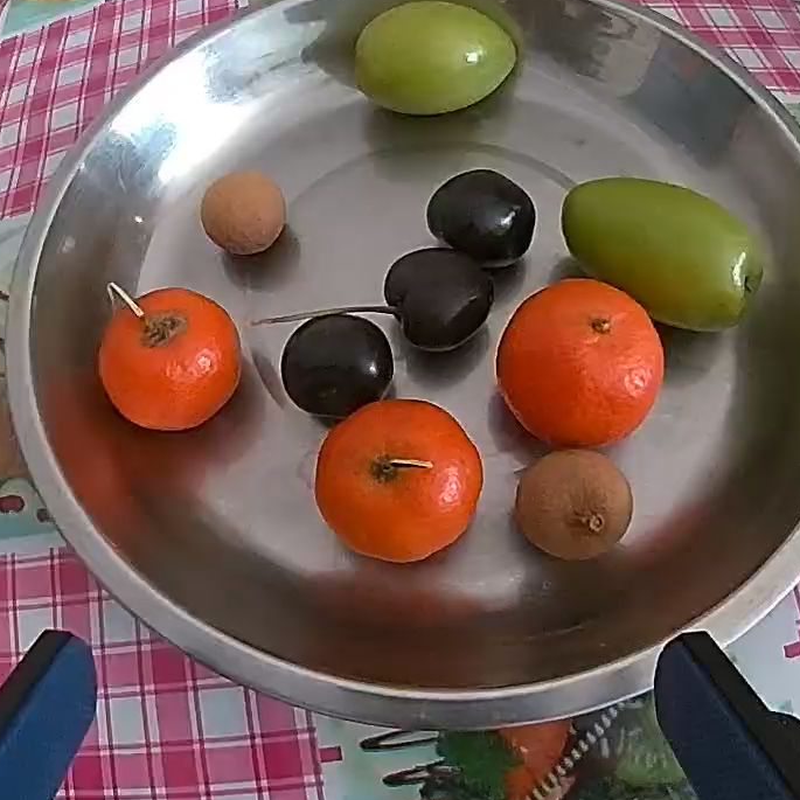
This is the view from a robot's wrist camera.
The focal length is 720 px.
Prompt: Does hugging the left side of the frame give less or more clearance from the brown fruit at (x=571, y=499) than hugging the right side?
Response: more

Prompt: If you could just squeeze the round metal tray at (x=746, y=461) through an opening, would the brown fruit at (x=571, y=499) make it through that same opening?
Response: yes

